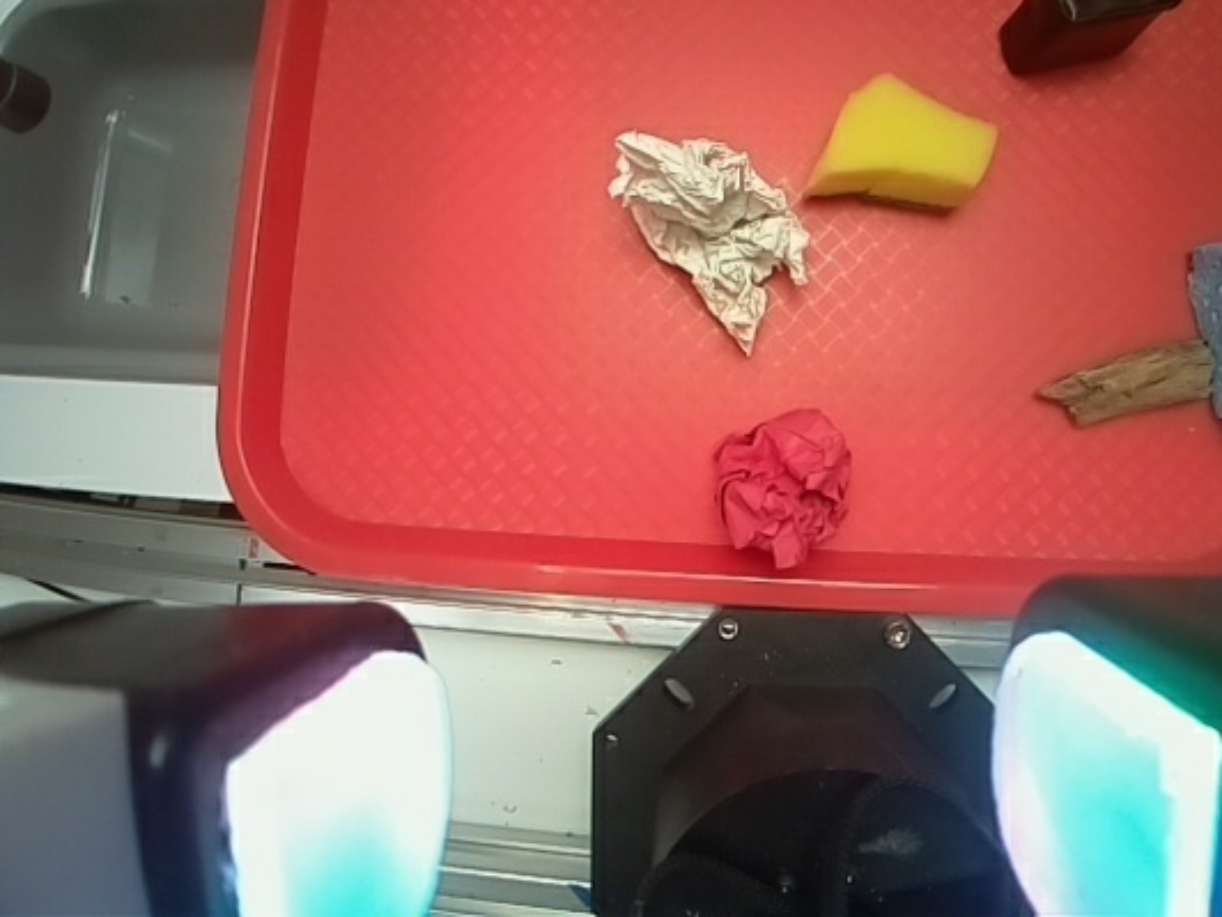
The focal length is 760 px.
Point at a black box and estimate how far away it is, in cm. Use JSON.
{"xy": [1089, 12], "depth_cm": 25.1}
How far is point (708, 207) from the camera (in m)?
0.263
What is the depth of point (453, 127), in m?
0.294
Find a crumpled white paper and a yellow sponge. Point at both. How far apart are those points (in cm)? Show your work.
Crumpled white paper: at (710, 224), depth ≈ 26.7 cm
Yellow sponge: at (908, 145), depth ≈ 26.1 cm
Difference across the image ≈ 7.3 cm
Depth difference = 26.7 - 26.1 = 0.6 cm
Total distance = √(difference across the image² + depth difference²) = √(7.3² + 0.6²) = 7.3 cm
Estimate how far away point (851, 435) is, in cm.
27.6
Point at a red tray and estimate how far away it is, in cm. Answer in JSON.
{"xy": [325, 483], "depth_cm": 28.3}
